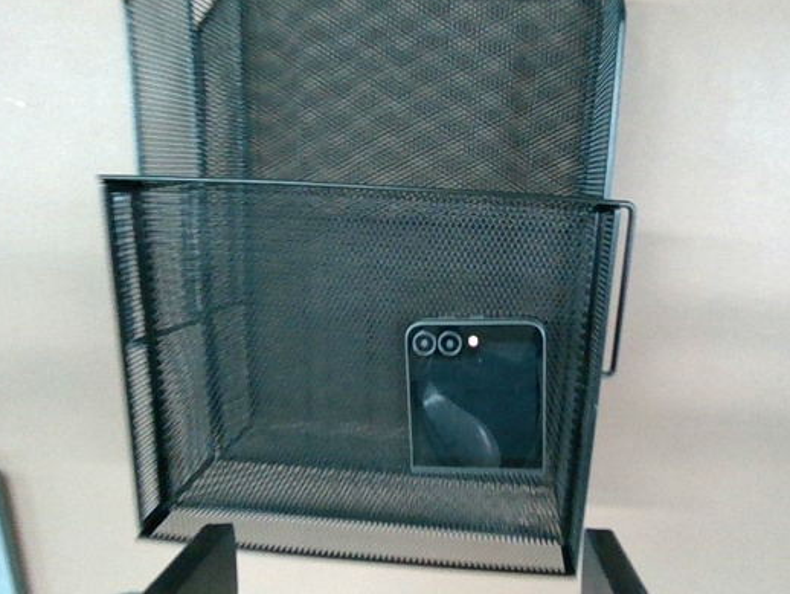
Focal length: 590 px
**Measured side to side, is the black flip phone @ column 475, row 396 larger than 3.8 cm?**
yes

